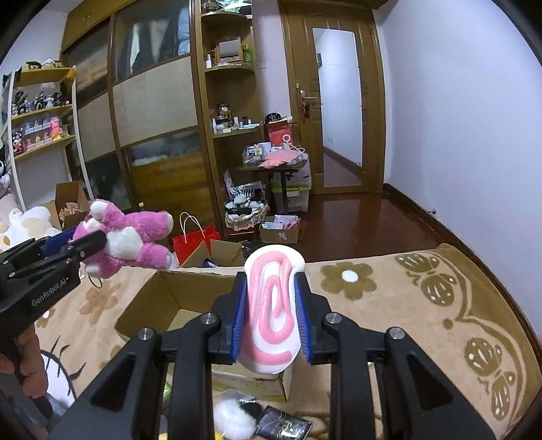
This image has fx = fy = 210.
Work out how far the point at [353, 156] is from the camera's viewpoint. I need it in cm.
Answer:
That's 187.6 centimeters.
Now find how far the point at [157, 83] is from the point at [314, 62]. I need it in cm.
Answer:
It comes to 129.2 centimeters.
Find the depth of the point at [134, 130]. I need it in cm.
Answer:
111.4 centimeters, roughly.
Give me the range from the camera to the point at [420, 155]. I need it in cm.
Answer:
It's 131.2 centimeters away.
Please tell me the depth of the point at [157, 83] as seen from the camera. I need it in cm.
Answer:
Roughly 98.2 centimeters.
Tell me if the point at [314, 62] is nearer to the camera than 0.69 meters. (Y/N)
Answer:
N
